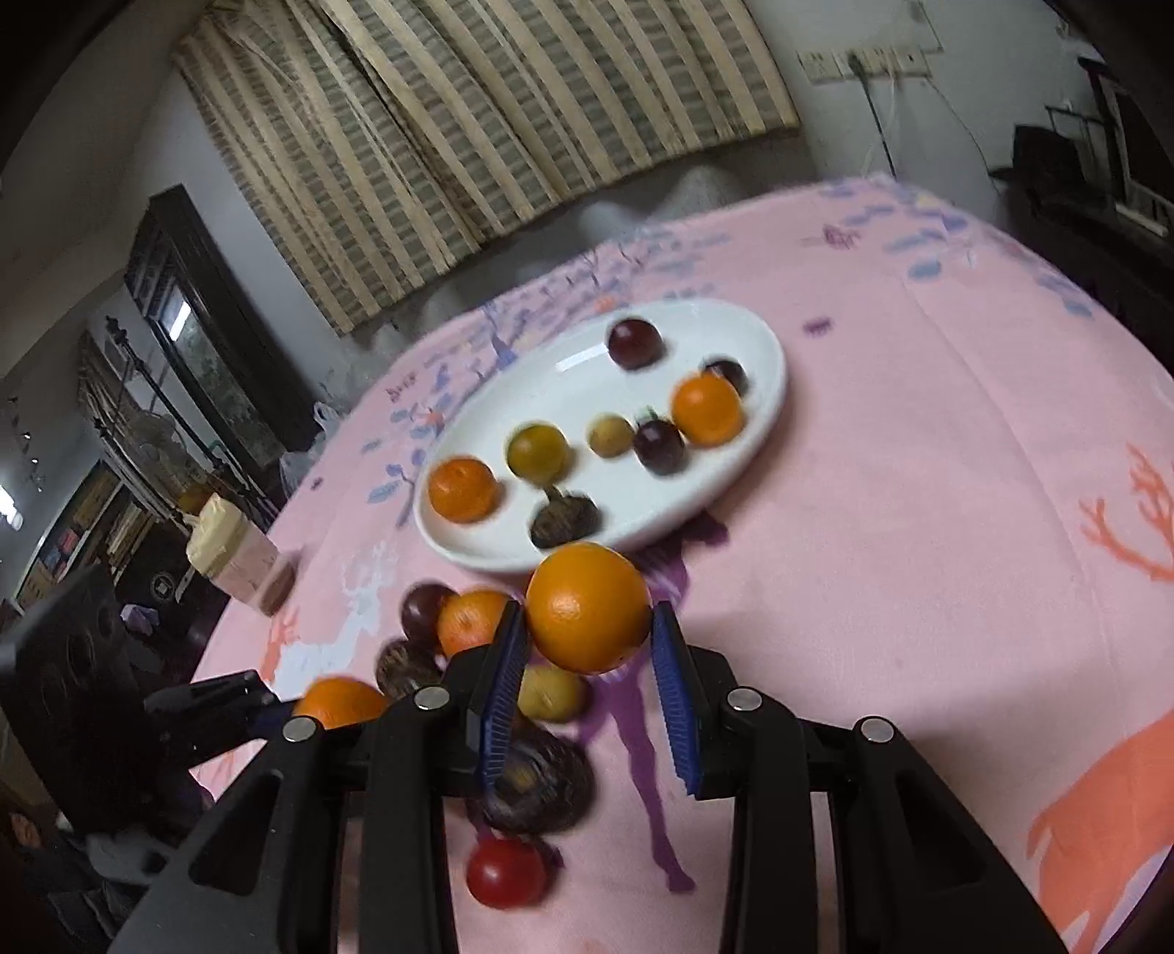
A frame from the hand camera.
the small yellow fruit at (611, 435) width, estimated	2.7 cm
required jaw opening for the greenish citrus at (538, 453)	4.1 cm
the smooth orange at (588, 607) grasp width	3.4 cm
nearer to lens (the small yellow fruit at (611, 435) / the red tomato at (507, 874))	the red tomato
